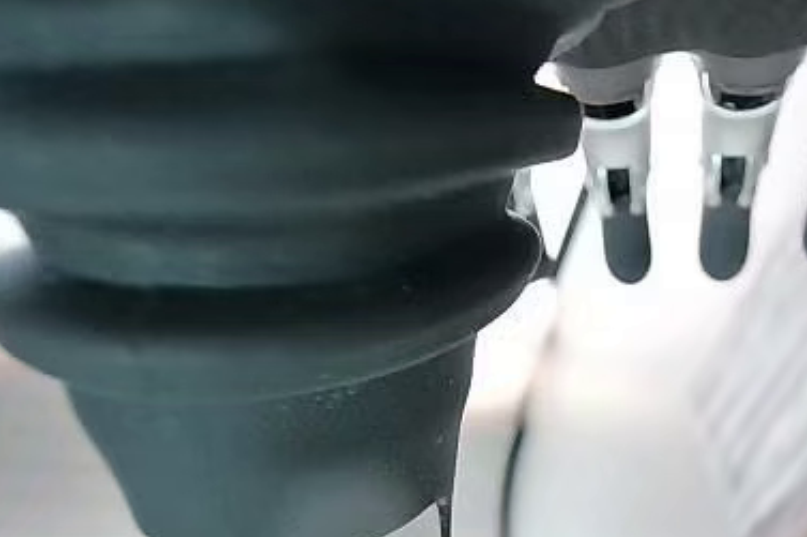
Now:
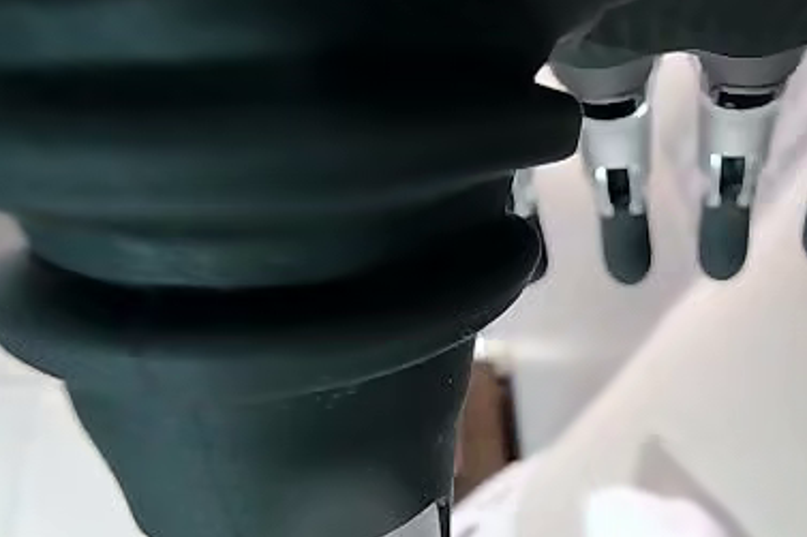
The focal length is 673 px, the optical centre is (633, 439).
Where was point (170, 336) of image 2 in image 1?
on the gripper
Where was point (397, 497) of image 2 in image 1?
on the gripper
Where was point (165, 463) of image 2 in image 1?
on the gripper
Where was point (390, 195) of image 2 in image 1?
on the gripper
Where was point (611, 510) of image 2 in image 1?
out of view
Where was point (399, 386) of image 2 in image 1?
on the gripper
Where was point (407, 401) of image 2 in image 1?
on the gripper
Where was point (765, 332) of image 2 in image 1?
out of view
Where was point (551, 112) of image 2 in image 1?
on the gripper
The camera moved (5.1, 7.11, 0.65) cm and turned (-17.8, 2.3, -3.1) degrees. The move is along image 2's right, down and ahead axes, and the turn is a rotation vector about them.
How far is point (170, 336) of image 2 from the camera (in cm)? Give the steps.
In image 1: it moves with the camera, so can't triangulate
Depth by eye ≈ 5.9 cm
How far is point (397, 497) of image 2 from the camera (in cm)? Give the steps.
In image 1: it moves with the camera, so can't triangulate
Depth by eye ≈ 8.1 cm
